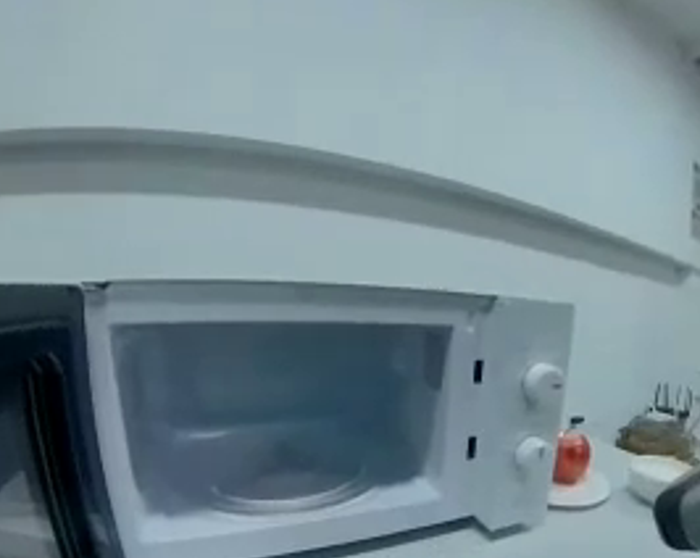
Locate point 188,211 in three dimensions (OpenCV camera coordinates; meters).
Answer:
(-0.506, -0.221, 1.310)

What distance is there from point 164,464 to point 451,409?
326mm

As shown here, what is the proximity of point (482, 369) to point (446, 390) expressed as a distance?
0.139ft

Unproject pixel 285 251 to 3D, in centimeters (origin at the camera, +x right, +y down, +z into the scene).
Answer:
(-21.5, -9.4, 140.3)

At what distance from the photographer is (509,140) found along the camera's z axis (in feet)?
5.304

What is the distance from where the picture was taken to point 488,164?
157.4cm

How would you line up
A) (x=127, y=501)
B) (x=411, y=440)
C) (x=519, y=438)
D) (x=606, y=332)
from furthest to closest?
(x=606, y=332)
(x=411, y=440)
(x=519, y=438)
(x=127, y=501)

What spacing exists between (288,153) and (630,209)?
70.46 inches

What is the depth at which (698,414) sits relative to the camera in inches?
90.42

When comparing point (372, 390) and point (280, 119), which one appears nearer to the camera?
point (372, 390)

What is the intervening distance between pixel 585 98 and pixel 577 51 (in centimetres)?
25.7

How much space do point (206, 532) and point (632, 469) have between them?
19.99 inches

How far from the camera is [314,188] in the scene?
144.4cm

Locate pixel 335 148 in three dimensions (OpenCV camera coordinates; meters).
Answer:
(-0.054, -0.427, 1.370)

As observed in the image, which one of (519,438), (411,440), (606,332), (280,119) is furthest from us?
(606,332)

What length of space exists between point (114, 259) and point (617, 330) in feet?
7.917

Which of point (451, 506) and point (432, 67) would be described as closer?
point (451, 506)

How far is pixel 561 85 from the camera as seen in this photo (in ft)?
5.708

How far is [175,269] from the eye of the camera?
4.224ft

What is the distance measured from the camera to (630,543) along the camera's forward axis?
28.6cm

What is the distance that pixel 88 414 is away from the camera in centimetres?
25.9

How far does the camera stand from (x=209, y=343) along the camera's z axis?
54.0 cm

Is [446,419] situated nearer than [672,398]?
Yes
